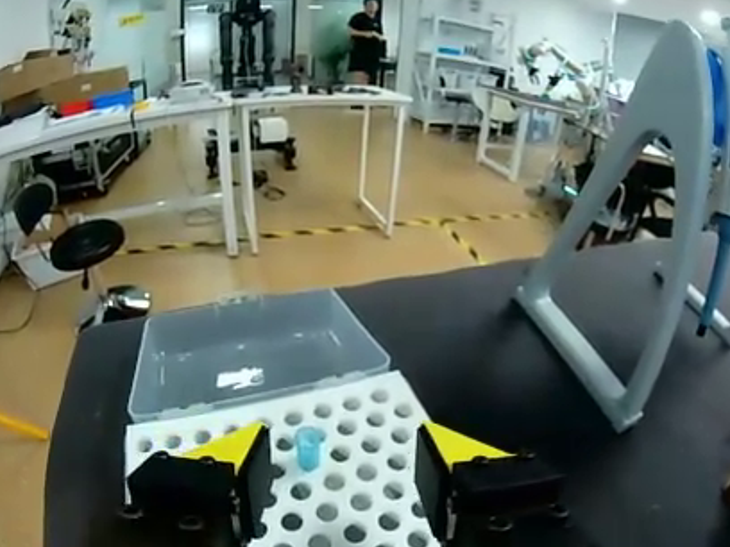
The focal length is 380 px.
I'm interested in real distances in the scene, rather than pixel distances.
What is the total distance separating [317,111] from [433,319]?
15.990 ft

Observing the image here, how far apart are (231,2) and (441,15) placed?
279.9cm

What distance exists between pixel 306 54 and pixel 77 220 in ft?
14.820

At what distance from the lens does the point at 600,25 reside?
421.4 cm

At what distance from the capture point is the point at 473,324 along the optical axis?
31.1 cm

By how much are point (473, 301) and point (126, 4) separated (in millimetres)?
5911

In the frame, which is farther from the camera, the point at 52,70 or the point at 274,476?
the point at 52,70

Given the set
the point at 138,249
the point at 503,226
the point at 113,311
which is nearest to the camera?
the point at 113,311

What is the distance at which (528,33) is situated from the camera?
13.437 ft

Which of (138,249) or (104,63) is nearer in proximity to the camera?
(138,249)

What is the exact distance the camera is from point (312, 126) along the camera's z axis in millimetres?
3964

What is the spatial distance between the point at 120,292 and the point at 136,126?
70.6cm

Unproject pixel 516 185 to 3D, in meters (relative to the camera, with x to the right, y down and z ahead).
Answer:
(1.284, -0.751, 2.988)

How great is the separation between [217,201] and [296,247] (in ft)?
1.598

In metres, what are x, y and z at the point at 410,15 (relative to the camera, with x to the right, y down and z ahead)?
(0.612, -3.197, 3.896)

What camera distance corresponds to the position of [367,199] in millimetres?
2392

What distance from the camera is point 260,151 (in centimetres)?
296.7

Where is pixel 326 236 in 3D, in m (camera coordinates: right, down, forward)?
(-0.198, -0.190, 1.965)

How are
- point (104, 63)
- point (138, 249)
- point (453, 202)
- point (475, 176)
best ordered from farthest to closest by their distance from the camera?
point (104, 63) > point (475, 176) > point (453, 202) > point (138, 249)

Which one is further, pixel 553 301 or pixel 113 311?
pixel 113 311

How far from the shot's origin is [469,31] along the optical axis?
153.88 inches

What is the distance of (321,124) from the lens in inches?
161.43

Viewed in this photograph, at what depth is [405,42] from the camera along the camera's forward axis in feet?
13.771
